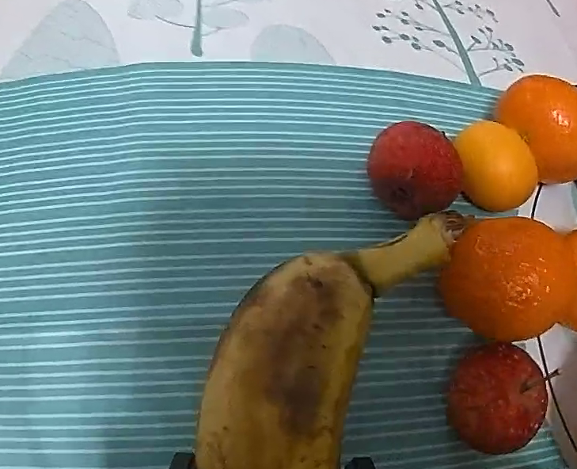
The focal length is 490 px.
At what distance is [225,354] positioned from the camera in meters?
0.109

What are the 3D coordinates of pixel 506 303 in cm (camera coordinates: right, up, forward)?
(6.4, -1.7, 13.2)

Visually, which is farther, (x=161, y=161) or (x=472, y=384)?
(x=161, y=161)

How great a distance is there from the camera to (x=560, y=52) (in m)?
0.247

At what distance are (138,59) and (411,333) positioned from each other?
153 millimetres

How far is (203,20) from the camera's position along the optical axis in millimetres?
205

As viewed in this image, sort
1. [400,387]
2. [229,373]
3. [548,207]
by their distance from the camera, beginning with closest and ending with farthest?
[229,373] → [400,387] → [548,207]

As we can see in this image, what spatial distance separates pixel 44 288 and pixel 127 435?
2.21 inches

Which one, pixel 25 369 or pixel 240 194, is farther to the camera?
pixel 240 194

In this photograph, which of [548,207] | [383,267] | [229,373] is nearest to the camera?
[229,373]

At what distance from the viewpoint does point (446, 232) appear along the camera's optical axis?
13.5 centimetres

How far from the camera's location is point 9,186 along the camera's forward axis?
0.524 ft

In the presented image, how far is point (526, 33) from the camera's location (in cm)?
24.6

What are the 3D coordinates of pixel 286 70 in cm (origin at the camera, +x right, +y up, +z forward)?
(0.0, 7.0, 19.8)

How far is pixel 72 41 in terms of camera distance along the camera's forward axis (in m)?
0.192

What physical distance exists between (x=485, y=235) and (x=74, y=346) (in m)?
0.132

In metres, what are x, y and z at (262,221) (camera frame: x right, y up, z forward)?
(-0.009, 0.005, 0.167)

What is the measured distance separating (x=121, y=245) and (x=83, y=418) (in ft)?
0.190

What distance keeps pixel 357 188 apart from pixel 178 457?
11.4cm

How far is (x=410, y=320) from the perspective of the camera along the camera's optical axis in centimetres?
16.0

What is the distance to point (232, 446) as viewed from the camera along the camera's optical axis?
9.6 cm

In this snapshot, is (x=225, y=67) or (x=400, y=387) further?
(x=225, y=67)

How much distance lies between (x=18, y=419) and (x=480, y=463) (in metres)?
0.155
